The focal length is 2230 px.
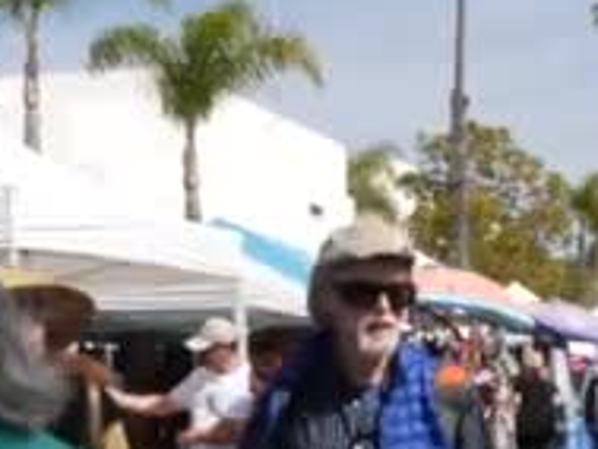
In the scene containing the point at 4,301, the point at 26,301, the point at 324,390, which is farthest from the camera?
the point at 26,301

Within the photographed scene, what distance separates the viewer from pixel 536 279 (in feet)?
224

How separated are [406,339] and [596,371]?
75.9 feet

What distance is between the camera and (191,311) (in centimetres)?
1843

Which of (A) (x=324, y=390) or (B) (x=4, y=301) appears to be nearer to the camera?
(B) (x=4, y=301)

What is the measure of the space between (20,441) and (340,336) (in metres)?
1.72

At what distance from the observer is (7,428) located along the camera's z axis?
3.23 metres

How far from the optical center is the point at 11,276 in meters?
7.52

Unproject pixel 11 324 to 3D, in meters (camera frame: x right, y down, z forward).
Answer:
(-0.43, 0.15, 3.32)

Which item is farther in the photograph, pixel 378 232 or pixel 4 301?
pixel 378 232

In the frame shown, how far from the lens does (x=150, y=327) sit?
22625mm

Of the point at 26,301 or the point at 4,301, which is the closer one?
the point at 4,301

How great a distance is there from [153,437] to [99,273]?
1.97 m

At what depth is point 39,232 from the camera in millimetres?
13710

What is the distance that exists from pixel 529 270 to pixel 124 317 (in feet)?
157

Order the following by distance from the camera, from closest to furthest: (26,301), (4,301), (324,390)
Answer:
(4,301) < (324,390) < (26,301)

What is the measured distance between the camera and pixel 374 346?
15.8ft

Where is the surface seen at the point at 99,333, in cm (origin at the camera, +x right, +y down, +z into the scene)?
(-207, 114, 2329)

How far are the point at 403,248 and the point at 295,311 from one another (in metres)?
13.6

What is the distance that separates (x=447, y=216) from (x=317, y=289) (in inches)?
2435

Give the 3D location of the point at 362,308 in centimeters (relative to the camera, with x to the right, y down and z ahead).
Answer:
(14, 18, 481)

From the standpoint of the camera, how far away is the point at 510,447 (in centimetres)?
2689

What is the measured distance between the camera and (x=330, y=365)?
4931 mm
